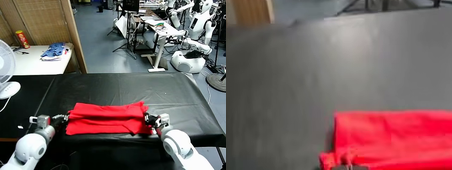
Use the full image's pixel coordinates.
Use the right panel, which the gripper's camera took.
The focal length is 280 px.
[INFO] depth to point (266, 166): 29.4 cm
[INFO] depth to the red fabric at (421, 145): 29.5 cm
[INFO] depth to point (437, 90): 40.2 cm
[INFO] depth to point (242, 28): 57.4 cm
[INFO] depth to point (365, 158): 28.4 cm
